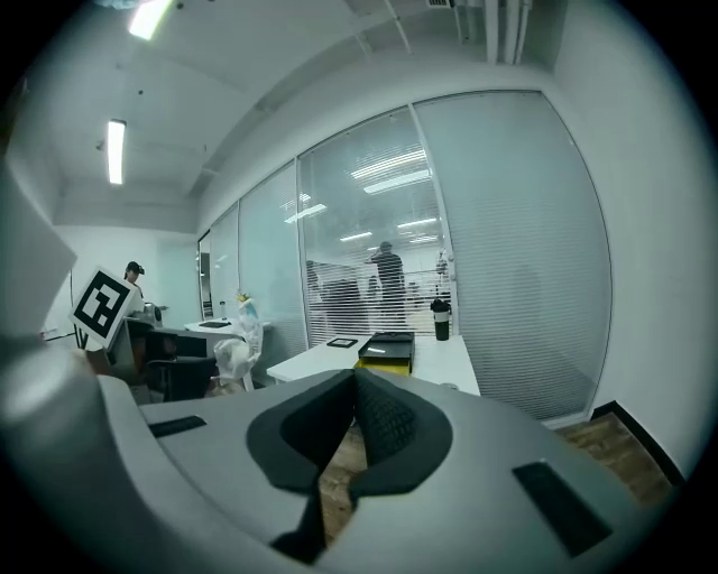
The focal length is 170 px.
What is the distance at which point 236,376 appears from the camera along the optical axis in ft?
0.480

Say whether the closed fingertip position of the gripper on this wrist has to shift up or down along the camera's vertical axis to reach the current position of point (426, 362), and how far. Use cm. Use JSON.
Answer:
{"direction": "down", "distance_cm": 25.4}

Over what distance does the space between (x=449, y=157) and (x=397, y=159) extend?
1.071ft

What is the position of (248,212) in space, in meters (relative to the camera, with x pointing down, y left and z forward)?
(-0.844, 1.298, 1.709)

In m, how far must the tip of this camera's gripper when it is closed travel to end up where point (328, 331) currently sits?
1.186

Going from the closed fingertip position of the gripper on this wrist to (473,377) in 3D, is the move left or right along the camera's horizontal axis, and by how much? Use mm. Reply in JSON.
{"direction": "right", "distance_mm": 368}

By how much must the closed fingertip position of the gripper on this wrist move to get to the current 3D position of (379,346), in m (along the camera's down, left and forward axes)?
(0.211, -0.095, 0.574)

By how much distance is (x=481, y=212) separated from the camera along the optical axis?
0.756m

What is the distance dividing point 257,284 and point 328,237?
990 millimetres

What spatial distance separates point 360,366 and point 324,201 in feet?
3.793

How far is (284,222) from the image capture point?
4.622 ft

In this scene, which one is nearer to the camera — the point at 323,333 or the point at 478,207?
the point at 478,207

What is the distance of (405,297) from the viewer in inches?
38.42

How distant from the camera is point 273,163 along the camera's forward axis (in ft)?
4.885

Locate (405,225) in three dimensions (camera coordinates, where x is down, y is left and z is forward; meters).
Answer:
(-0.345, -0.278, 0.958)

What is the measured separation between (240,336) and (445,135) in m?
1.364

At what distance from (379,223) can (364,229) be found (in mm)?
112

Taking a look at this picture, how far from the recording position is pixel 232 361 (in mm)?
144

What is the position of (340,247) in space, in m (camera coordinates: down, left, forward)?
(-0.257, 0.127, 1.162)

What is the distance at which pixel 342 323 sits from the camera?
1.173 m

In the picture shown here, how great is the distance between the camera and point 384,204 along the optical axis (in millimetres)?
1010

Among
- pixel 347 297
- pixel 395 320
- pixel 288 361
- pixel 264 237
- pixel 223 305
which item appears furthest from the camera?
pixel 223 305

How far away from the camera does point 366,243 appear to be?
107.6 cm

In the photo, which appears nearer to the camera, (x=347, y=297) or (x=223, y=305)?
(x=347, y=297)

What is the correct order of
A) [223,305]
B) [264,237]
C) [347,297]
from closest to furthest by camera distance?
[347,297]
[264,237]
[223,305]

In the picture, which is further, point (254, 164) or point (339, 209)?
point (254, 164)

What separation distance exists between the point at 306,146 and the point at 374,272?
1.329 metres
